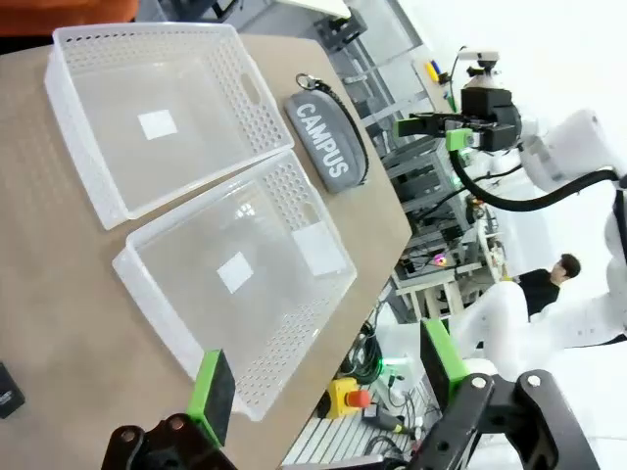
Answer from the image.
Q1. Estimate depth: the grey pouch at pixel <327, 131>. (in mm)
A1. 641 mm

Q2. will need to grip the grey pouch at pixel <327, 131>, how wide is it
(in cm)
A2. 9.8 cm

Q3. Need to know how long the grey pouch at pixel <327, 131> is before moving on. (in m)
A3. 0.233 m

